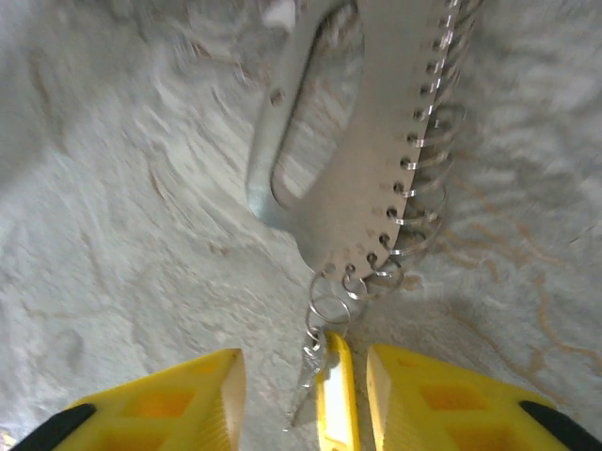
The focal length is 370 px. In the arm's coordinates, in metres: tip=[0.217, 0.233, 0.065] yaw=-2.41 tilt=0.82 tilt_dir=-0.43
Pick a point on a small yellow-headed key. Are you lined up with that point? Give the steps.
Small yellow-headed key: at (336, 395)
Where the gripper would land if it went straight down: (355, 355)
Error right in the image ≈ -0.009 m
Error up in the image ≈ -0.013 m
Image right, in the arm's axes = (cos(yaw), sin(yaw)) = (cos(-2.41), sin(-2.41)) = (-0.744, -0.668)
Image up, in the arm's axes = (-sin(yaw), cos(yaw)) = (0.668, -0.744)
Move = error right × image right + error up × image up = -0.009 × (-0.744, -0.668) + (-0.013) × (0.668, -0.744) = (-0.002, 0.016) m
Target = tip + move = (0.217, 0.233) + (-0.002, 0.016) = (0.215, 0.249) m
Distance to move = √((-0.002)² + 0.016²) = 0.016 m
Lined up (within 0.02 m)? 0.016 < 0.02, so yes
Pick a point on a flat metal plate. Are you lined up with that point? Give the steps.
Flat metal plate: at (362, 178)
Where the gripper would land if it went straight down: (355, 355)
Error right in the image ≈ 0.006 m
Error up in the image ≈ 0.070 m
Image right, in the arm's axes = (cos(yaw), sin(yaw)) = (cos(-2.41), sin(-2.41)) = (-0.744, -0.668)
Image up, in the arm's axes = (-sin(yaw), cos(yaw)) = (0.668, -0.744)
Move = error right × image right + error up × image up = 0.006 × (-0.744, -0.668) + 0.070 × (0.668, -0.744) = (0.042, -0.056) m
Target = tip + move = (0.217, 0.233) + (0.042, -0.056) = (0.259, 0.177) m
Distance to move = √(0.042² + (-0.056)²) = 0.070 m
Lined up (within 0.02 m)? 0.070 ≥ 0.02, so no
